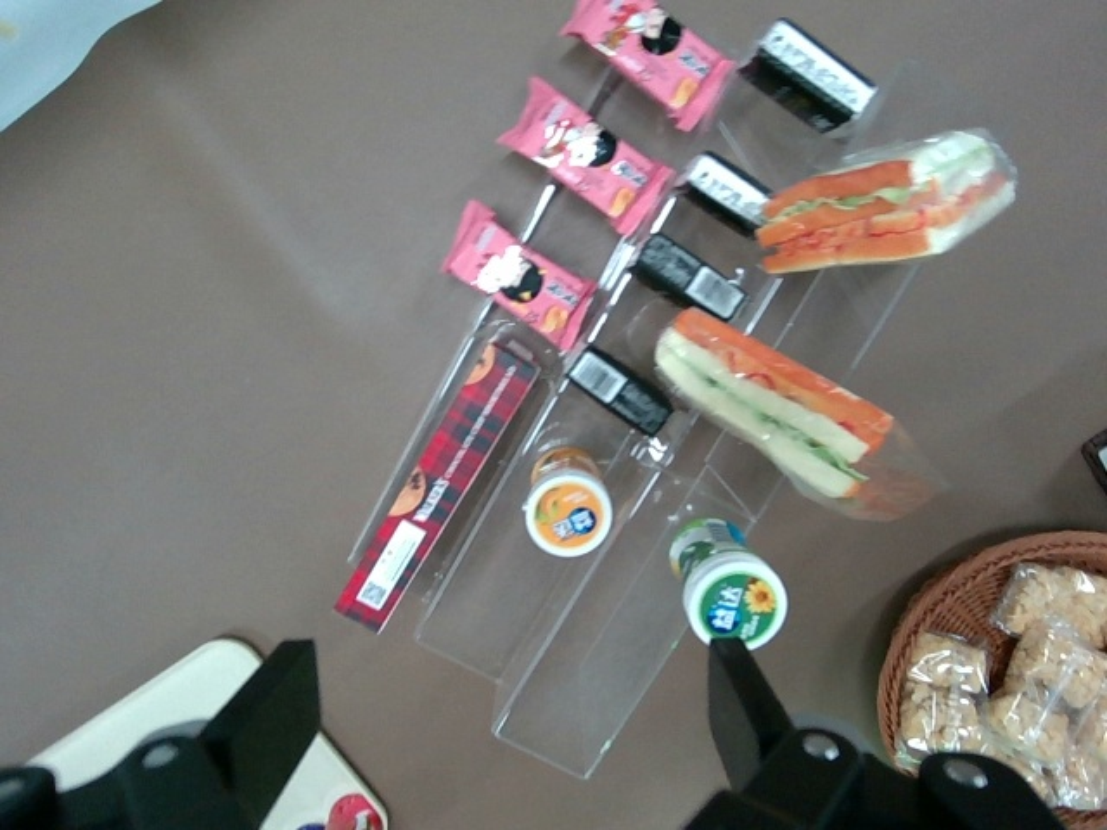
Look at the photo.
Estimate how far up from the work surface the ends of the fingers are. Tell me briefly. I'd estimate 433 millimeters.
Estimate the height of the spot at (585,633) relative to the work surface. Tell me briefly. Its height is 18 millimeters.
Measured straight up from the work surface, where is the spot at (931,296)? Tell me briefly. Its height is 0 millimeters.
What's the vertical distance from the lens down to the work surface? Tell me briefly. It's 575 millimeters up.
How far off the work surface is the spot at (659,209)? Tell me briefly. Its height is 66 millimeters.
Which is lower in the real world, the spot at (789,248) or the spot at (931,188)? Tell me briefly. The spot at (789,248) is lower.
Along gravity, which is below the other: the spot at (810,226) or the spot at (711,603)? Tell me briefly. The spot at (810,226) is lower.
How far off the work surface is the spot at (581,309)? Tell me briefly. It's 55 millimeters up.
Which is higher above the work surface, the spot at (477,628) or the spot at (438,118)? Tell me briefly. The spot at (477,628) is higher.
